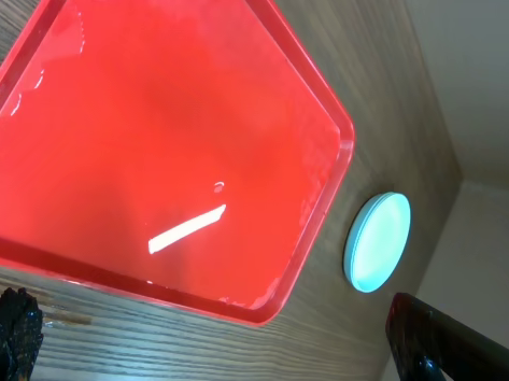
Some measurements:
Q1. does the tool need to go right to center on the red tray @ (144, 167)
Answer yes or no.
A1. no

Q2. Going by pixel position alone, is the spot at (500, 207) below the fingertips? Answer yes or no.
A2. no

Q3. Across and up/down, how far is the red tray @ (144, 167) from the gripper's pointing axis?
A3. left 5.8 cm, then down 4.3 cm

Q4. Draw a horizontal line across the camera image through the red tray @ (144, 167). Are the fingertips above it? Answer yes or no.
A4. no

